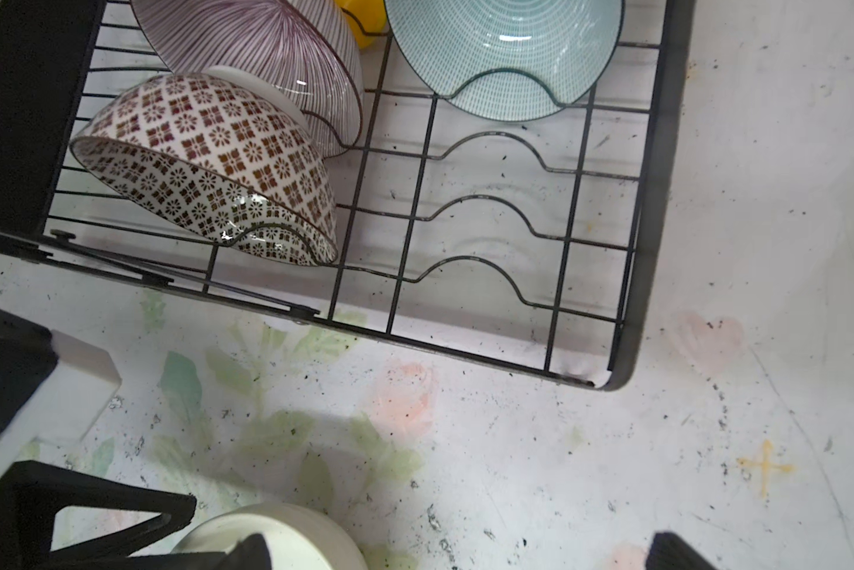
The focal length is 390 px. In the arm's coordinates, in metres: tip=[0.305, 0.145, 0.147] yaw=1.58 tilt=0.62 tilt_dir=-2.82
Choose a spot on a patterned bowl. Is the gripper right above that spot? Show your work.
Patterned bowl: pixel (504, 27)
Where the gripper would land: (506, 453)
Offset right in the picture: about 0.006 m
Offset up in the picture: about 0.228 m
Picture right, in the arm's axes = (cos(yaw), sin(yaw)) = (cos(1.58), sin(1.58)) = (-0.009, 1.000)
Picture up, in the arm's axes = (-sin(yaw), cos(yaw)) = (-1.000, -0.009)
Move = offset right * picture right + offset up * picture up = 0.006 * (-0.009, 1.000) + 0.228 * (-1.000, -0.009) = (-0.228, 0.004) m
New position = tip + move = (0.305, 0.145) + (-0.228, 0.004) = (0.077, 0.149) m
Distance to move = sqrt((-0.228)^2 + 0.004^2) = 0.228 m
Lined up (within 0.02 m)? 0.228 >= 0.02, so no
